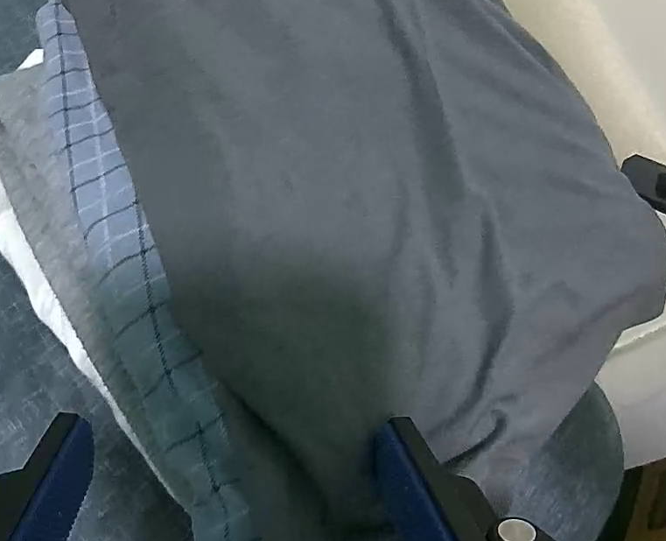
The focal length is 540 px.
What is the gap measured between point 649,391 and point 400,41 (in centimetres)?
53.5

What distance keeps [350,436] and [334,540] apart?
0.082 ft

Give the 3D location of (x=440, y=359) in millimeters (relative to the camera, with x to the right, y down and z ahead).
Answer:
(29, 23, 143)

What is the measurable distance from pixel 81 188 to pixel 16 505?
0.325 ft

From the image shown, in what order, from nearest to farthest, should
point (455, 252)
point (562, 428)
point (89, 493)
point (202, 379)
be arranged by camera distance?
point (202, 379)
point (455, 252)
point (89, 493)
point (562, 428)

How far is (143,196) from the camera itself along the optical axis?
136 mm

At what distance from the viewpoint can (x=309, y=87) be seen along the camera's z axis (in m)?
0.16

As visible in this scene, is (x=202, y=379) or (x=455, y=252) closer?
(x=202, y=379)

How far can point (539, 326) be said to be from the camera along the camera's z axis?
16.1 cm

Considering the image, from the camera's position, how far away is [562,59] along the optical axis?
0.41 metres

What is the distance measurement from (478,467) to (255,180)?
9.8 cm

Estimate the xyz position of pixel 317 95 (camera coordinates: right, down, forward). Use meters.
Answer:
(-0.004, -0.054, 0.162)

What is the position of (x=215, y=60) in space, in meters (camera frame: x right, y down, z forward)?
(-0.033, -0.063, 0.152)

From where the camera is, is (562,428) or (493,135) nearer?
(493,135)

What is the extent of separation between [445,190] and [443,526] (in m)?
0.11

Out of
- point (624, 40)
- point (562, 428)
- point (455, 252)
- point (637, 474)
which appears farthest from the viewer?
point (637, 474)

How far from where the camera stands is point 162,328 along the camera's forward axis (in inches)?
5.09

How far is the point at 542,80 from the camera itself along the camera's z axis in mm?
210

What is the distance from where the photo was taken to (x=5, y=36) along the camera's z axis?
1.337 feet

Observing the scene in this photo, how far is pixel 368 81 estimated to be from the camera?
6.79 inches

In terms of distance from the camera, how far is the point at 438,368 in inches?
5.58

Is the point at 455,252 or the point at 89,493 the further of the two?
the point at 89,493
